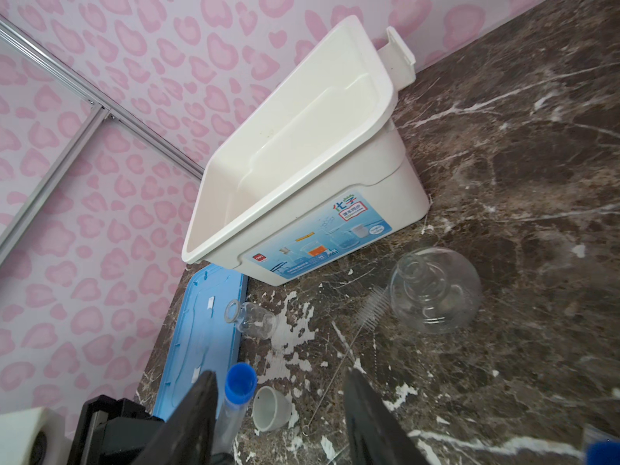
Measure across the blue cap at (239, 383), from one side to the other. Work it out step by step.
Real span ~ 1.5 cm
Opposite edges: (225, 380), (255, 387)
Span in pixels = sqrt((255 - 225)**2 + (387 - 380)**2) = 31 px
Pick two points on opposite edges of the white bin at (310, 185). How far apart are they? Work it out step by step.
Real span ~ 27.8 cm
Opposite edges: (254, 112), (384, 236)
Span in pixels = sqrt((384 - 254)**2 + (236 - 112)**2) = 180 px
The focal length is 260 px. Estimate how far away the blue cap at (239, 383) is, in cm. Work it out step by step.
Distance from the camera = focal length * real span / span in pixels = 260 * 1.5 / 31 = 12.6 cm
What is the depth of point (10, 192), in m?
0.622
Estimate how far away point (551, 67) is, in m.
0.301
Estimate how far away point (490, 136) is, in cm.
31.5
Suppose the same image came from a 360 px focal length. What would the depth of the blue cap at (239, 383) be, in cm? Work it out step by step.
Distance from the camera = focal length * real span / span in pixels = 360 * 1.5 / 31 = 17.4 cm
